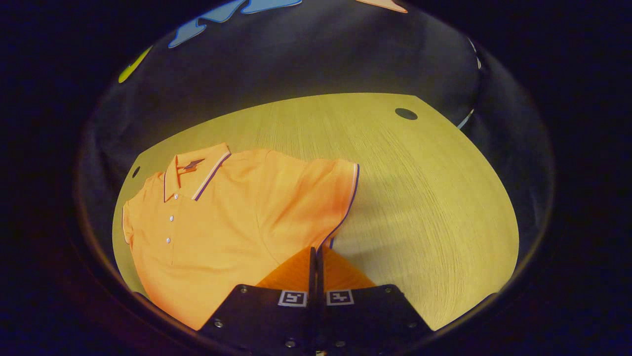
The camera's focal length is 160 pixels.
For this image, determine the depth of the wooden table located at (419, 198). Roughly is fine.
17 centimetres
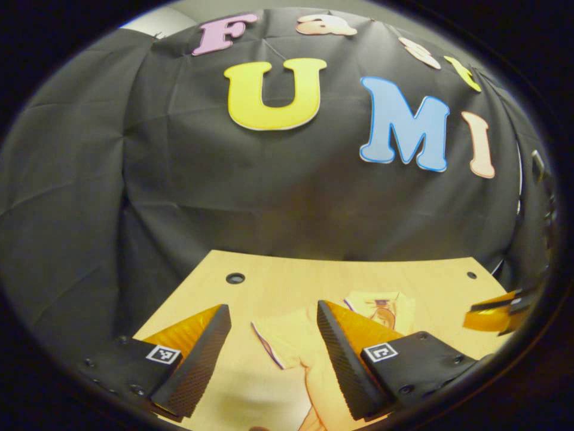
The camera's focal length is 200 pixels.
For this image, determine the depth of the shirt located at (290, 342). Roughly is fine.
29 centimetres
